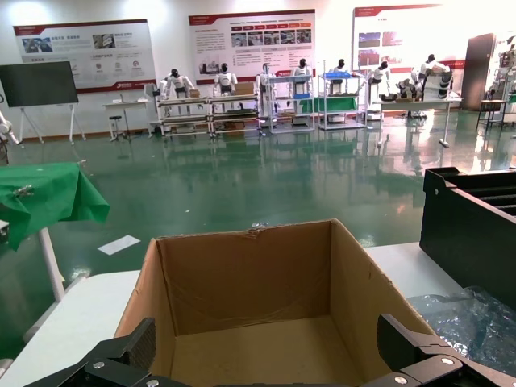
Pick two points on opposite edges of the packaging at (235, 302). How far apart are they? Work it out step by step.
True size ≈ 24.6 cm
Opposite edges: (127, 304), (406, 301)
Apparent size = √((406 − 127)² + (304 − 301)²) = 279 px
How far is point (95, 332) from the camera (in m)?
0.474
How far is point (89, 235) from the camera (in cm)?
267.7
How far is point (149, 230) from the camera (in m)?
2.740
